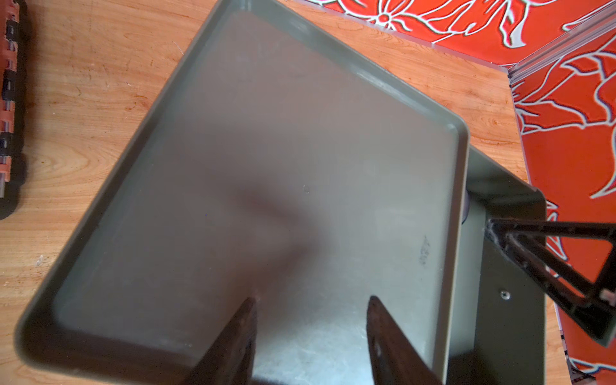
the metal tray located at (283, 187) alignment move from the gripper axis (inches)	0.6 left, 1.2 up
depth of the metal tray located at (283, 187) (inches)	5.0
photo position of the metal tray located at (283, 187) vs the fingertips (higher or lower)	higher
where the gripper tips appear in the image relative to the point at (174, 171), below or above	below
